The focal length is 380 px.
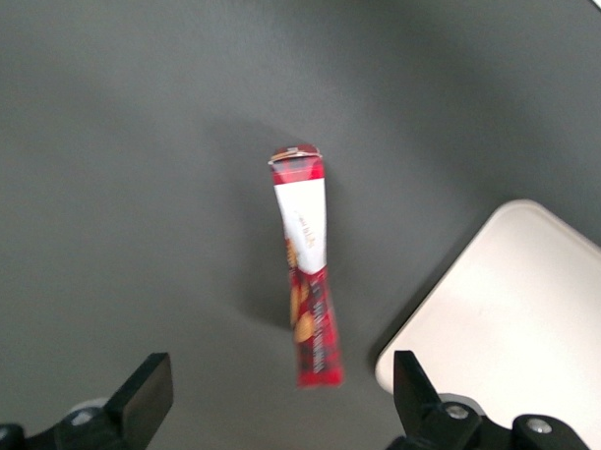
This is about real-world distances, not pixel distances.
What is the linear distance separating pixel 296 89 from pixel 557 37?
0.848ft

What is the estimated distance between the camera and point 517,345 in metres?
0.446

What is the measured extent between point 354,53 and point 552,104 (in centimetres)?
20.8

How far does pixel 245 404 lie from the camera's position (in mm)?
462

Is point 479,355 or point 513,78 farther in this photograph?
point 479,355

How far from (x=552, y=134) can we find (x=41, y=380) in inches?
25.04

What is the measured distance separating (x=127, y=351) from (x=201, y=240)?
165mm

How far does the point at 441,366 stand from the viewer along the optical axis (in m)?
0.451

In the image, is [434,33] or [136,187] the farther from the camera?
[136,187]

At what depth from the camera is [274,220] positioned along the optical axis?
0.410 meters

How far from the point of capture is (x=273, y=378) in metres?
0.454

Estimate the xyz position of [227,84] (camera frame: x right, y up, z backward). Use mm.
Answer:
(-71, 138, -377)

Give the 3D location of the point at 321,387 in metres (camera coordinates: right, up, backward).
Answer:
(0.025, -0.198, -0.458)

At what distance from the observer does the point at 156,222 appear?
1.346ft

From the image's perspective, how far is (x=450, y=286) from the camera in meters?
0.427

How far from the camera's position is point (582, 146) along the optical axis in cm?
39.3

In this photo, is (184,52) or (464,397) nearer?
(184,52)

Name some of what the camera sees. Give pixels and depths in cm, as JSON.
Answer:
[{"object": "pale beige flat tray", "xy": [526, 298], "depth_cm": 43.1}]
